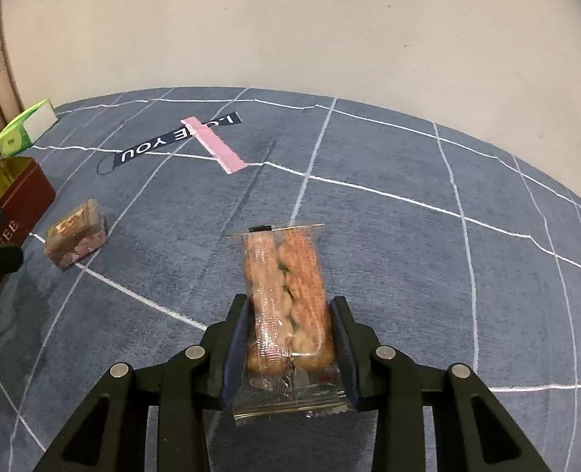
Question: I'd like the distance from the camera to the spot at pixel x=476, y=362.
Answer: roughly 10.4 cm

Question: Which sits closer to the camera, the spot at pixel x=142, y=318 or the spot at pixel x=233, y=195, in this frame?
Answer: the spot at pixel x=142, y=318

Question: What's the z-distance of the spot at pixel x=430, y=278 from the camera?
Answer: roughly 13.9 cm

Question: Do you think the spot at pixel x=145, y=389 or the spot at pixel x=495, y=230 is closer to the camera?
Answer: the spot at pixel x=145, y=389

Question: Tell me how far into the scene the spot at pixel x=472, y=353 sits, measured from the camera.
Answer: roughly 10.8 cm

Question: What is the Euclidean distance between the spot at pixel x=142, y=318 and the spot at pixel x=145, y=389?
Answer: roughly 7.0 cm

